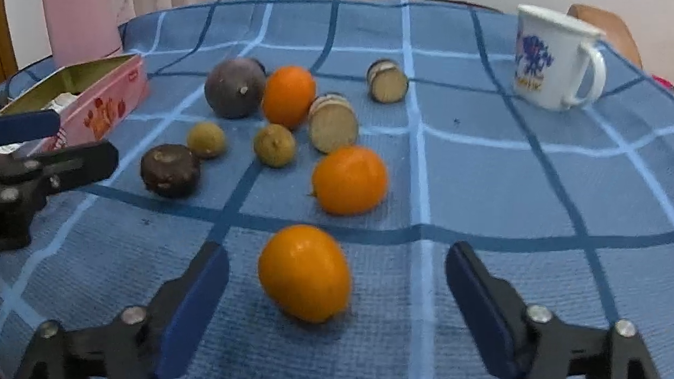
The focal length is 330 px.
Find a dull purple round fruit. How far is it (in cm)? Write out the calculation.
Position in the image: (235, 83)
Edge pixels: (235, 58), (235, 118)
Size in pixels = 118 − 58 = 60 px
True size ≈ 4.8 cm
Distance = focal length × true size / size in pixels = 330 × 4.8 / 60 = 26.4 cm
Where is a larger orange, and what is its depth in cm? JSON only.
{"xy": [290, 90], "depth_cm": 23.0}
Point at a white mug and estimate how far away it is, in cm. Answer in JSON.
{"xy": [555, 49], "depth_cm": 25.7}
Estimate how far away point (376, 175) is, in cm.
16.7
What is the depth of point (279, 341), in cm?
11.7
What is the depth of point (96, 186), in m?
0.19
